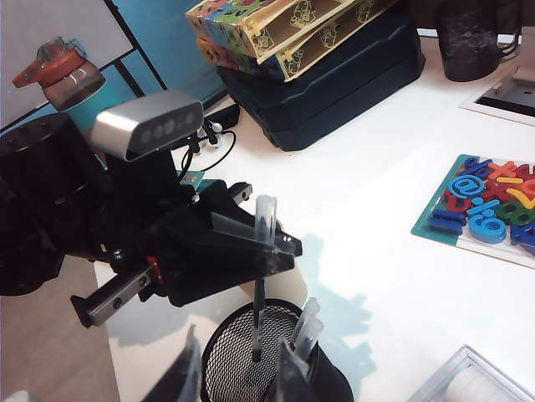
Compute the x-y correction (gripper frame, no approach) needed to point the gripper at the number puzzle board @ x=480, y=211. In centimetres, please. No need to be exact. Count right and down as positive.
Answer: (21, 12)
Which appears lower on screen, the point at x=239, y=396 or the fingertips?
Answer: the point at x=239, y=396
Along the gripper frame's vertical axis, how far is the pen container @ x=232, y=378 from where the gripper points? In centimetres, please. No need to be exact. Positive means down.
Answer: 19
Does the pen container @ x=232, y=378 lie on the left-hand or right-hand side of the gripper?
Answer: left
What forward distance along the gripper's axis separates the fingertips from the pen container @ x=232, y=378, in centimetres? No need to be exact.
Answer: 12
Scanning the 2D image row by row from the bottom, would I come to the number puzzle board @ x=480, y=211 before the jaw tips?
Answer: no
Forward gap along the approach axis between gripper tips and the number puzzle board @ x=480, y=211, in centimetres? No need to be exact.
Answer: 25
